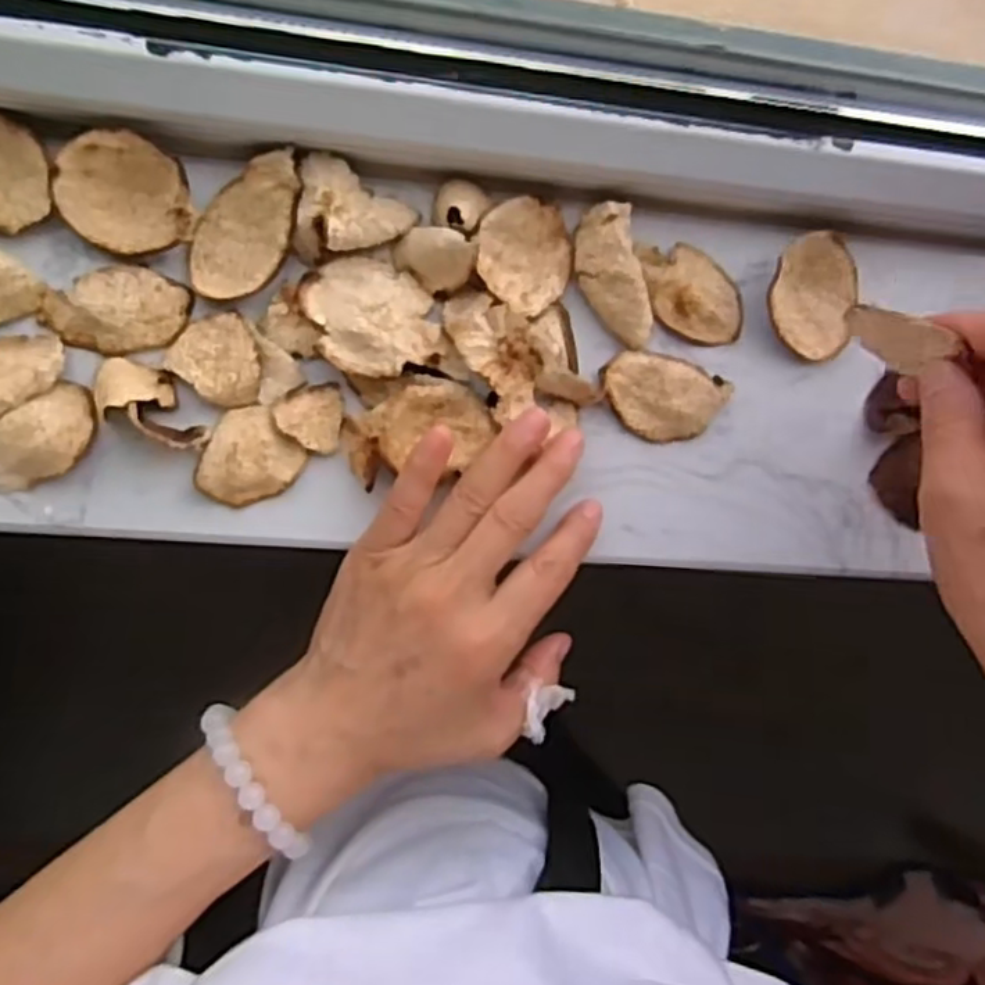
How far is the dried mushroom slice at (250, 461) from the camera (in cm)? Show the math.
Edges: (196, 489), (274, 423)
Actual size ≈ 4.0 cm
Size in pixels = √((274 − 196)² + (489 − 423)²) = 102 px
Focal length ≈ 890 px
Depth = focal length × actual size / size in pixels = 890 × 4.0 / 102 = 34.9 cm
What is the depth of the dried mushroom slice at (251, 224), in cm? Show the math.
Edges: (261, 154), (228, 301)
Actual size ≈ 5.9 cm
Size in pixels = √((261 − 228)² + (301 − 154)²) = 151 px
Depth = focal length × actual size / size in pixels = 890 × 5.9 / 151 = 34.8 cm
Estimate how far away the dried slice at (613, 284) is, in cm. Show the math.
Edges: (605, 201), (635, 350)
Actual size ≈ 6.3 cm
Size in pixels = √((635 − 605)² + (350 − 201)²) = 152 px
Depth = focal length × actual size / size in pixels = 890 × 6.3 / 152 = 36.9 cm
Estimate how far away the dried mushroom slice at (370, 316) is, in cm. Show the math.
Edges: (299, 302), (434, 302)
Actual size ≈ 5.3 cm
Size in pixels = 434 − 299 = 135 px
Depth = focal length × actual size / size in pixels = 890 × 5.3 / 135 = 34.9 cm
